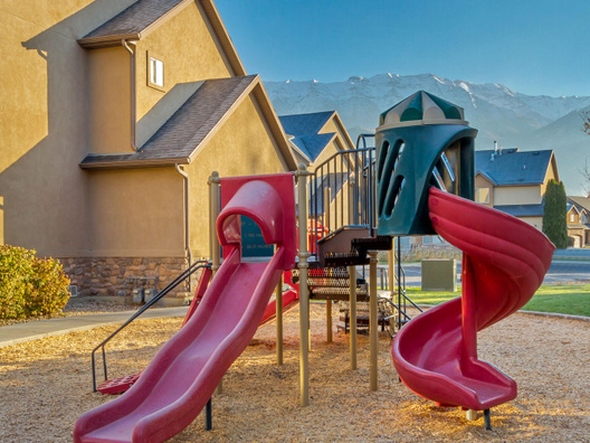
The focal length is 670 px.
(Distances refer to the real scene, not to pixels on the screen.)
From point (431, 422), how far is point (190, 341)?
2.77 metres

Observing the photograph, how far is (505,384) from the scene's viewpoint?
7.05 meters

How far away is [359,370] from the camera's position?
9.85 metres

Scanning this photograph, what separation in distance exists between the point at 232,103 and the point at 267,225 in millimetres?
12319

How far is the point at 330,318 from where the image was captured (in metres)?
12.2

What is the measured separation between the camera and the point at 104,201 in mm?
18464

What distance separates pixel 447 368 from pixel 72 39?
1481 cm

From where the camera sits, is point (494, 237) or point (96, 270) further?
point (96, 270)

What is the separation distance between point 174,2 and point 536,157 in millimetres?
58212

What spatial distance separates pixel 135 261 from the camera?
18021mm

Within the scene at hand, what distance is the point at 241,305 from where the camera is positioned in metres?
7.92

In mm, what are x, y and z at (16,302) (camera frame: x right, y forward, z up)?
(-6046, 14380, -1764)

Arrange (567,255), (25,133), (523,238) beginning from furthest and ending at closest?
(567,255) > (25,133) > (523,238)

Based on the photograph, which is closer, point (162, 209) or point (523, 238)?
point (523, 238)

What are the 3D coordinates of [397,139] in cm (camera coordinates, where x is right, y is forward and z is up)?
(117, 762, 93)

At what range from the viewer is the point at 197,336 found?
296 inches

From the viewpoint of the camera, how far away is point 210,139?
61.5 feet

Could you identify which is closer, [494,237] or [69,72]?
[494,237]

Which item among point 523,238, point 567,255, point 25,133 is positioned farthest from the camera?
point 567,255

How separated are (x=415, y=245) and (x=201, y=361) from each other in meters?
45.7

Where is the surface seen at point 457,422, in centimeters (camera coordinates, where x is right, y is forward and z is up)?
(173, 702, -214)

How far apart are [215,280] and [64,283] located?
8823 mm

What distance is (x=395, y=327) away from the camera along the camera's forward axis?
41.6 feet
